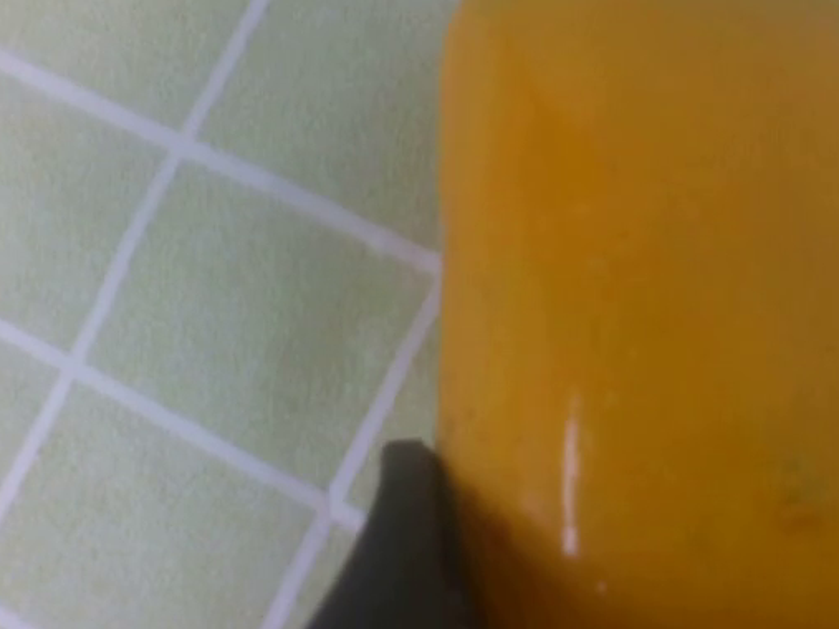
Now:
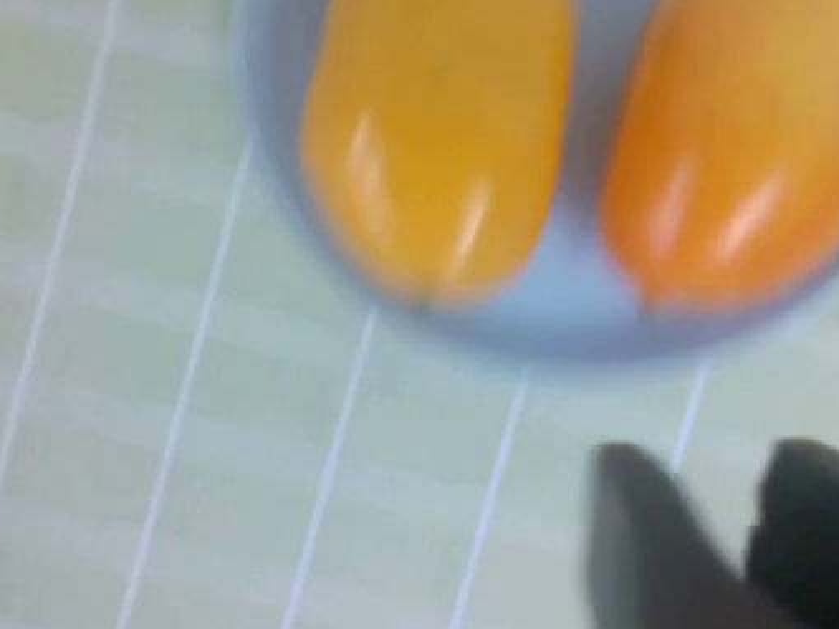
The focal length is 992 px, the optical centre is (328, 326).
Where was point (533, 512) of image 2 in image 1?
out of view
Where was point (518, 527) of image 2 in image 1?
out of view
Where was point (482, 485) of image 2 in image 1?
out of view
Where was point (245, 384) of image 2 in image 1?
out of view
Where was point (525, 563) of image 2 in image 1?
out of view
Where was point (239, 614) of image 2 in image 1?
out of view
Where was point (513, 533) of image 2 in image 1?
out of view
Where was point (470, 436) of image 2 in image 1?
out of view
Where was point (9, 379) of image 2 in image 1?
out of view
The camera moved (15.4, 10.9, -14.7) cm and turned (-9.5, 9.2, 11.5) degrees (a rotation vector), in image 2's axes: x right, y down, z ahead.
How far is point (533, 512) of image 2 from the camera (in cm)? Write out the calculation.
Match in image 1: out of view, so can't triangulate
Depth ≈ 30.1 cm
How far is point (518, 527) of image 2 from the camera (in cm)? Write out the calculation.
Match in image 1: out of view, so can't triangulate
Depth ≈ 30.1 cm
